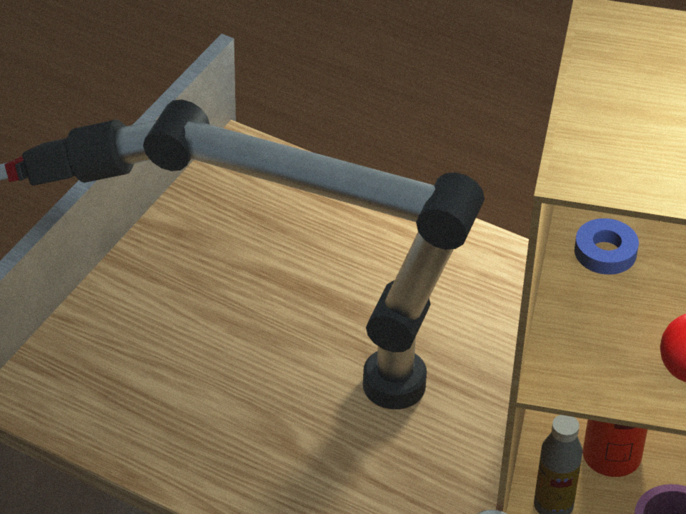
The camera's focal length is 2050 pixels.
Looking at this photo, what's the depth of the bottle @ [559, 467]? Reply in plain English.
Answer:
The camera is separated from the bottle @ [559, 467] by 2.3 m.
Looking at this photo, what's the depth of pixel [655, 31]? Reply in plain English.
Answer:
The camera is separated from pixel [655, 31] by 2.1 m.
Looking at this photo, what's the depth of pixel [73, 389]? Reply in plain English.
Answer:
The camera is separated from pixel [73, 389] by 2.5 m.
Looking at this photo, what's the depth of pixel [599, 468]? Reply in plain English.
Answer:
The camera is separated from pixel [599, 468] by 2.4 m.
Looking at this photo, what's the depth of pixel [159, 208]? Reply in plain English.
Answer:
The camera is separated from pixel [159, 208] by 2.7 m.
Looking at this photo, what's the depth of pixel [615, 210]? Reply in plain English.
Answer:
The camera is separated from pixel [615, 210] by 1.9 m.
